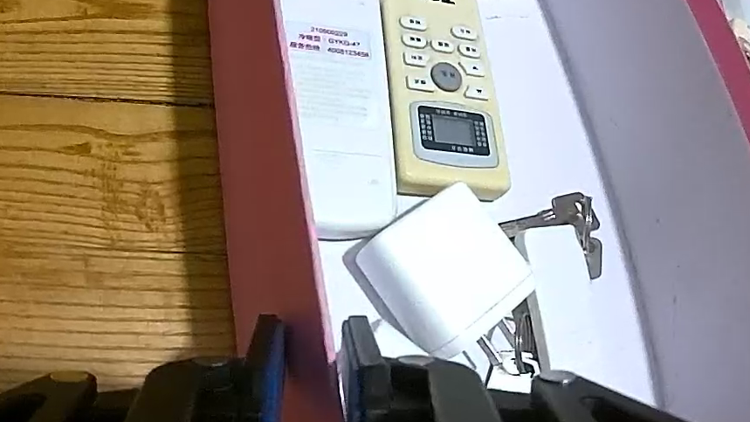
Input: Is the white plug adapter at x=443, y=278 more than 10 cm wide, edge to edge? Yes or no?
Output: no
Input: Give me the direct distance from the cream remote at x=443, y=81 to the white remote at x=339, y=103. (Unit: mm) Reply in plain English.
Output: Straight-line distance, the cream remote at x=443, y=81 to the white remote at x=339, y=103: 54 mm.
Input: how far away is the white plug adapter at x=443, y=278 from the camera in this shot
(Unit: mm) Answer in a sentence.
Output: The white plug adapter at x=443, y=278 sits 238 mm from the camera.
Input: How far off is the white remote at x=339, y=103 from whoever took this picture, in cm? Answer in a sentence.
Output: Measured from the camera, the white remote at x=339, y=103 is 27.3 cm away.
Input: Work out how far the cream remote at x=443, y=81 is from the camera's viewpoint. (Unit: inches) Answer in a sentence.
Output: The cream remote at x=443, y=81 has a depth from the camera of 11.5 in.
